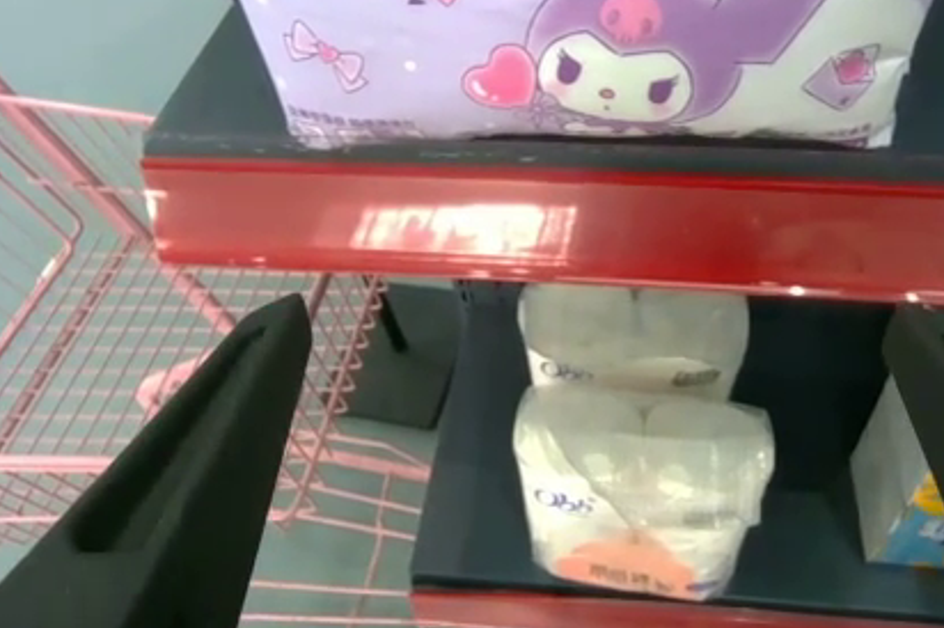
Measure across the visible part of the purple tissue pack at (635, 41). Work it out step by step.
Actual size ≈ 18.6 cm
Edges: (257, 41), (915, 41)
Size in pixels = 915 - 257 = 658 px
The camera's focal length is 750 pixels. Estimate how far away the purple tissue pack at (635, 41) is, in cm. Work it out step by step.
Distance from the camera = focal length · actual size / size in pixels = 750 · 18.6 / 658 = 21.2 cm
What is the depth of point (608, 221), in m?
0.248
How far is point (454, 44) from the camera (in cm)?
20.7
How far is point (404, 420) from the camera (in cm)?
124.4
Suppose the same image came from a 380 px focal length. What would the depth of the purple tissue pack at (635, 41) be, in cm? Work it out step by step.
Distance from the camera = focal length · actual size / size in pixels = 380 · 18.6 / 658 = 10.7 cm
